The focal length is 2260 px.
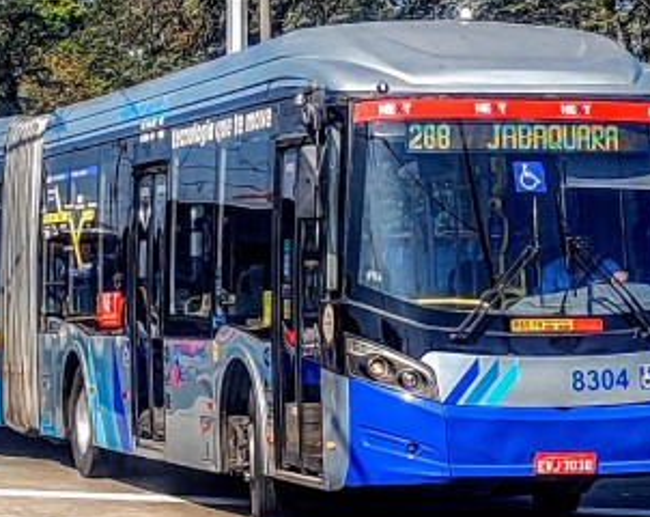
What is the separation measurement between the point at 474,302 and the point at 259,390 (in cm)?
194

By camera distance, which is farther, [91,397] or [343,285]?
[91,397]

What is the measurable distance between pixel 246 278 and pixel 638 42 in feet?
88.2

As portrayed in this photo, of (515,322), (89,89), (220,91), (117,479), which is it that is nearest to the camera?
(515,322)

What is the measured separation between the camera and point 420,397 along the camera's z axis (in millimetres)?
13676

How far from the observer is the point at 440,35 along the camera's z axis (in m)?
14.8

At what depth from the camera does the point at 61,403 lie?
1955 cm

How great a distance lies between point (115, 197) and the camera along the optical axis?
18347 mm

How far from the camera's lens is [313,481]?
14274 millimetres

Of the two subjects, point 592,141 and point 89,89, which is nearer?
point 592,141

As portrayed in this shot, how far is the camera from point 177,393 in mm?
16668

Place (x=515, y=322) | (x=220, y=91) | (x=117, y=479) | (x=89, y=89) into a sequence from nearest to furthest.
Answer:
(x=515, y=322) → (x=220, y=91) → (x=117, y=479) → (x=89, y=89)

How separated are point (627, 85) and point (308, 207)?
7.09 ft

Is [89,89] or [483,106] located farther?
[89,89]

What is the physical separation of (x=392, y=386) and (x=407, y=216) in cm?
104

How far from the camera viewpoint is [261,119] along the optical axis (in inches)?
602

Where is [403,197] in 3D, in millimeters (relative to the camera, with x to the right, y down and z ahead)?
(478, -374, 13841)

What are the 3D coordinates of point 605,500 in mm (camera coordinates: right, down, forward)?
(2151, 1859, 17454)

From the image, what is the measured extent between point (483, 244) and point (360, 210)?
2.54 feet

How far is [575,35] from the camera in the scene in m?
15.3

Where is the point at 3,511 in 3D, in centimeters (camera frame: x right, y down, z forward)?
(-241, 190, 1682)

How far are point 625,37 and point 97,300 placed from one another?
24.5m

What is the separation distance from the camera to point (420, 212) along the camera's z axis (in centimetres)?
1383
